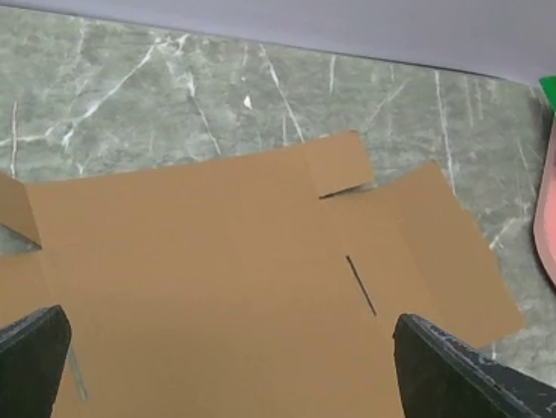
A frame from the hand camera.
The estimated depth of the point at [308, 121] from the camera is 24.7 in.
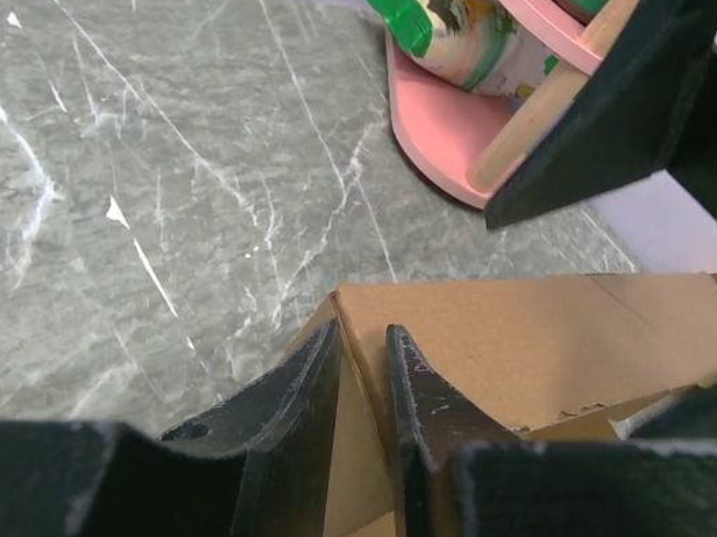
The estimated depth of the point at [85, 23] from the camera is 17.9 in.
